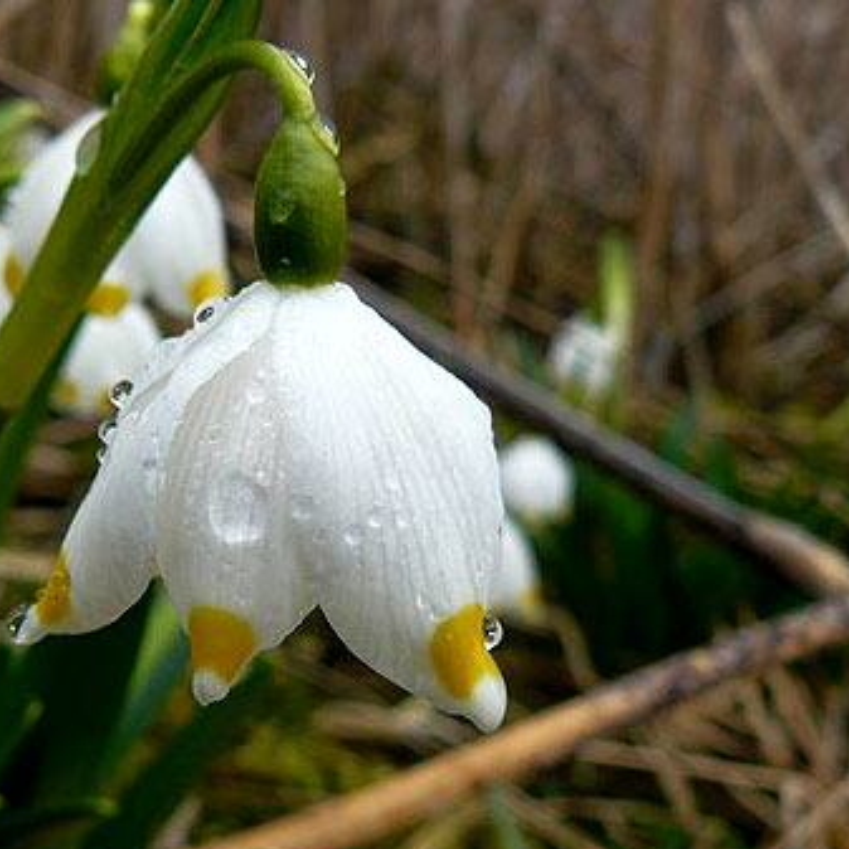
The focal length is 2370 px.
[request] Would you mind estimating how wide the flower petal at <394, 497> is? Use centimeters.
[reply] Approximately 1 centimeter.
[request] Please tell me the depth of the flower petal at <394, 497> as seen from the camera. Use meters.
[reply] Approximately 0.11 meters.
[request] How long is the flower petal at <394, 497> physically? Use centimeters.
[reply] Approximately 2 centimeters.
